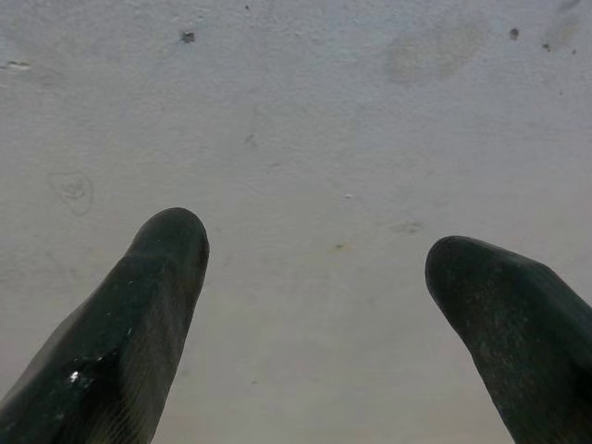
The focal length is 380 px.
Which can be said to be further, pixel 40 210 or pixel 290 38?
pixel 40 210

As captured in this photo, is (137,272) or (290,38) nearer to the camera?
(137,272)

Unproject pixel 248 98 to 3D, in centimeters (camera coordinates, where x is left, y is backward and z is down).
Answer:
(3.6, -27.6, -8.9)

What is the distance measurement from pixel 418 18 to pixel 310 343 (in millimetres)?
351

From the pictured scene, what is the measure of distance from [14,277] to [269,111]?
0.269 m

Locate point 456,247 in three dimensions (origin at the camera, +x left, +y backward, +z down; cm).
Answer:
(-4.1, -9.6, 0.7)

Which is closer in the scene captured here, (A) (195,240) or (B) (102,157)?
(A) (195,240)

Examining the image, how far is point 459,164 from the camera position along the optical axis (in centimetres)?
34.2

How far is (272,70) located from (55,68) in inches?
5.62

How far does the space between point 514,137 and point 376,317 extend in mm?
240

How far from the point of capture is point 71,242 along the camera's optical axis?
0.319 m

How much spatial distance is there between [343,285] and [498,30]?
0.266 meters

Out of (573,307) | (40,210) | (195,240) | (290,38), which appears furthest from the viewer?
(40,210)

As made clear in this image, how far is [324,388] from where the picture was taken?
1.667ft

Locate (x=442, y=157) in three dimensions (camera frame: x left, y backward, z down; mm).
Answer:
(-130, -336, -56)

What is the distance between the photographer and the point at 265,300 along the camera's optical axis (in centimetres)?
39.6

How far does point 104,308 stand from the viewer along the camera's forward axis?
0.062 metres

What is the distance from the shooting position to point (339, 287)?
40.5 centimetres

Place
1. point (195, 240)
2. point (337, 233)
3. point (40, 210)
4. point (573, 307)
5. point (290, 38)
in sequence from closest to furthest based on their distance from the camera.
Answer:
point (573, 307) < point (195, 240) < point (290, 38) < point (40, 210) < point (337, 233)

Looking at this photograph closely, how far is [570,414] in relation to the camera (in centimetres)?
6.0

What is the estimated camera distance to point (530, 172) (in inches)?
14.22

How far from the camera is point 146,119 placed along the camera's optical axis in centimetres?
27.2

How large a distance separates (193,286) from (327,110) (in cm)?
23.2
